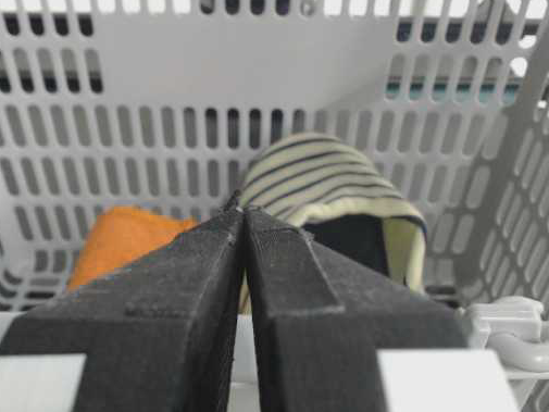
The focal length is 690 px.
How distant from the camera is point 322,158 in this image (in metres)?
0.472

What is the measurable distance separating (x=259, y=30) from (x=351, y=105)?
8.9 cm

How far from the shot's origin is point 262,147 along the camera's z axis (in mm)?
515

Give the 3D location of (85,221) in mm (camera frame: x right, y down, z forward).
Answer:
(-155, 12, 563)

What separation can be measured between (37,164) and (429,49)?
0.298m

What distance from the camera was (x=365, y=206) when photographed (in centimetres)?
41.0

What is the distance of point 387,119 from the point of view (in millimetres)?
513

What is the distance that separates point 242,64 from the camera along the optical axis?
46.4 cm

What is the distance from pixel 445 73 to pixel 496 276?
15.3 cm

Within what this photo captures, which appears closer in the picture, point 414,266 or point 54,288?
point 414,266

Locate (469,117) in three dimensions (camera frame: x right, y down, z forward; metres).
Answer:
(0.141, -0.064, 0.502)

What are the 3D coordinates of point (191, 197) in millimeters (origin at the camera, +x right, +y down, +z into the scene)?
(-65, -7, 544)

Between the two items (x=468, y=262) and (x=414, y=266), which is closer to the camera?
(x=414, y=266)

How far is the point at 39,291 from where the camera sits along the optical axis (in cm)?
55.2

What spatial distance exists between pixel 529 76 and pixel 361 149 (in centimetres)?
12.8

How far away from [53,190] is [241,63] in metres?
0.200

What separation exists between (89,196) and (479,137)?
0.991 ft

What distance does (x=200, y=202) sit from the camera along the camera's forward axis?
54.5 centimetres

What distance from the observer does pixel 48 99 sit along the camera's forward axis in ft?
1.589

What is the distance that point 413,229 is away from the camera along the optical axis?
401mm
